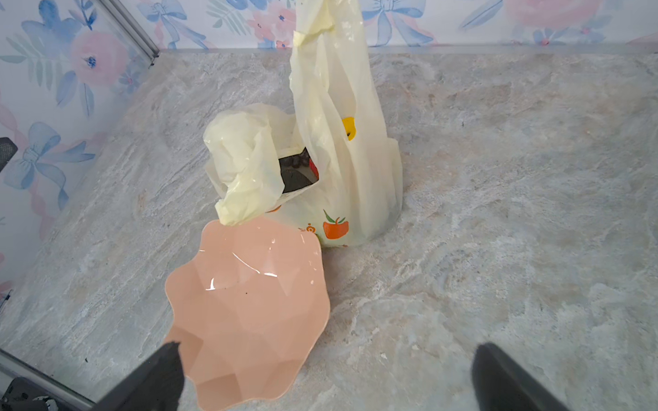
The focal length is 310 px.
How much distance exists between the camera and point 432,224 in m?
0.473

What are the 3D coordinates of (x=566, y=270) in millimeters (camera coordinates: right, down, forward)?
(310, 78, 406)

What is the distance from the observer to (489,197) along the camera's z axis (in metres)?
0.465

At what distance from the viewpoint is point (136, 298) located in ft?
1.830

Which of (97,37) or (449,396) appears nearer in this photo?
(449,396)

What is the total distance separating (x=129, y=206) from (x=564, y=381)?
767mm

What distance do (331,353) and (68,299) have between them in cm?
51.1

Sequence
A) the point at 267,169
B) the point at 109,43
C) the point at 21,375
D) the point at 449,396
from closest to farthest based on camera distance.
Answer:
1. the point at 267,169
2. the point at 449,396
3. the point at 21,375
4. the point at 109,43

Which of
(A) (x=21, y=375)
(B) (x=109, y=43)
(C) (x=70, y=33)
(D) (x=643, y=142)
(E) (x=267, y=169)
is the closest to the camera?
(E) (x=267, y=169)

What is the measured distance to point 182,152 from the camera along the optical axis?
2.192ft

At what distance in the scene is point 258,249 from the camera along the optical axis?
500 millimetres

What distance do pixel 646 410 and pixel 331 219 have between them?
1.302ft

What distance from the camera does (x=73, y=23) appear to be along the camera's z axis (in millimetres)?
707

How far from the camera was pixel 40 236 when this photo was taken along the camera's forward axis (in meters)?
0.726

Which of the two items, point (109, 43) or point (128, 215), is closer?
point (128, 215)

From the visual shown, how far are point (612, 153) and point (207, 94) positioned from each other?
2.555 ft

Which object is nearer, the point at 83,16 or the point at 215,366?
the point at 215,366

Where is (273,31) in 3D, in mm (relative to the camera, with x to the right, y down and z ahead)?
(-134, -389, 718)

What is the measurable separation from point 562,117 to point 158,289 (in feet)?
2.374

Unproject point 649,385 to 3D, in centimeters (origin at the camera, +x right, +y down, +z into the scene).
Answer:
(36.0, 18.6, 35.5)

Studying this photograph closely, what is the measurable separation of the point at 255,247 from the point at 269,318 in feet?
0.337

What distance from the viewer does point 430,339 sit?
1.372 ft

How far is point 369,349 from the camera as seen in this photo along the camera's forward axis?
43.4 centimetres
